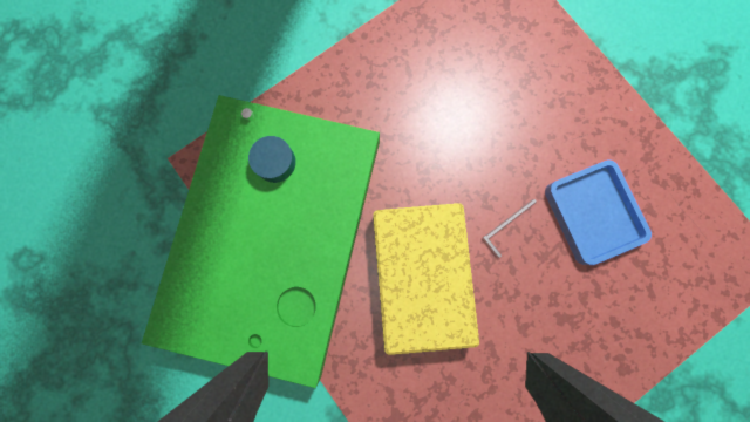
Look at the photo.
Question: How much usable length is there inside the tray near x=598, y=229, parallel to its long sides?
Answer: ~62 millimetres.

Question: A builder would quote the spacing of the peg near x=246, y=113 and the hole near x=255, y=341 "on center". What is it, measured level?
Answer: ~166 millimetres.

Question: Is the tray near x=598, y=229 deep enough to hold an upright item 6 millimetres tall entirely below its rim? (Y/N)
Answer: Y.

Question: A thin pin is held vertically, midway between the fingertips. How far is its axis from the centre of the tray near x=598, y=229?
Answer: ~187 millimetres.

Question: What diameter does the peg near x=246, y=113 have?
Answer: ~7 millimetres.

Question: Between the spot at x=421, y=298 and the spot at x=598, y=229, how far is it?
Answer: ~155 millimetres.

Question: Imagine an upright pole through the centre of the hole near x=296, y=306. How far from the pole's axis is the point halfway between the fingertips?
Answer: ~65 millimetres.

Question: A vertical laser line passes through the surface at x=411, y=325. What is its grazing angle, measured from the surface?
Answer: ~90°.

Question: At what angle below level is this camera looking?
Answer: ~82°.

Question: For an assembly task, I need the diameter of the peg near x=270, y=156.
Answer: ~31 millimetres.

